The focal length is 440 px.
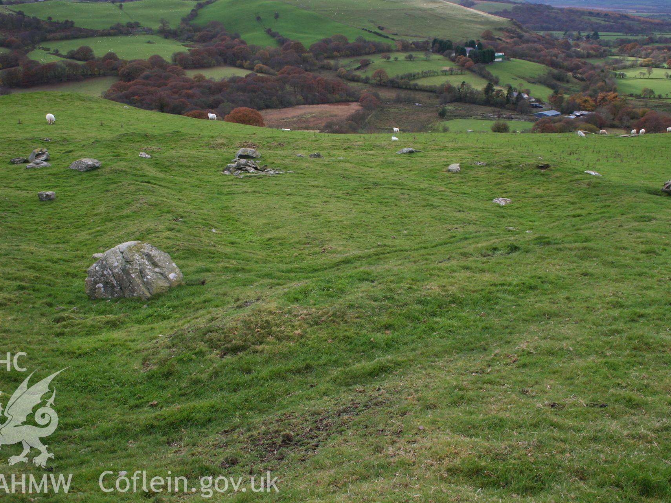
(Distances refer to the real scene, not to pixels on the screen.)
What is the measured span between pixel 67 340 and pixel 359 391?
10.6 metres

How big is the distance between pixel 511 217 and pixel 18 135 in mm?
41640

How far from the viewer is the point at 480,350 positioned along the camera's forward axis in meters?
14.4

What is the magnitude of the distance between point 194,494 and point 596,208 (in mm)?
27626

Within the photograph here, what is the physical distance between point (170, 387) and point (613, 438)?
1151cm

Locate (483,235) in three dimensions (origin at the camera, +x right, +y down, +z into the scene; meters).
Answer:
(8.34, -0.90, 24.94)

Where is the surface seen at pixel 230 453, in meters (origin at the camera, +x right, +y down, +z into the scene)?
(-2.47, 4.78, 10.45)

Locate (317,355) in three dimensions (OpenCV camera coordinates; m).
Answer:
(-0.58, 3.40, 14.52)

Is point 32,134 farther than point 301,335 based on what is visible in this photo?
Yes

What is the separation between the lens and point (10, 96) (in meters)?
50.7

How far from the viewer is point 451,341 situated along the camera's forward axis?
48.9 ft

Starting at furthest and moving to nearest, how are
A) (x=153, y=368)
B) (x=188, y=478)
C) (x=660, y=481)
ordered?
(x=153, y=368) → (x=188, y=478) → (x=660, y=481)

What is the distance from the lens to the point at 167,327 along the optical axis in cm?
1634

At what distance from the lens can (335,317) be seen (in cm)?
1613

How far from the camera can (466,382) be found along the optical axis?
12.3 metres

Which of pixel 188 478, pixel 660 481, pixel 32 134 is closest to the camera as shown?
pixel 660 481

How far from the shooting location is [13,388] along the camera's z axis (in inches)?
492

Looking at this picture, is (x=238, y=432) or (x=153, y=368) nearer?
(x=238, y=432)

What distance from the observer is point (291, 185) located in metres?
34.0

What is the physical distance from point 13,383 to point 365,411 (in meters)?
10.1

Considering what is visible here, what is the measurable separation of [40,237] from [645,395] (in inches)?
1065

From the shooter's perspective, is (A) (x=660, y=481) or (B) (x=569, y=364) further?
(B) (x=569, y=364)

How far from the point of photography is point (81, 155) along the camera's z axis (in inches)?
1378
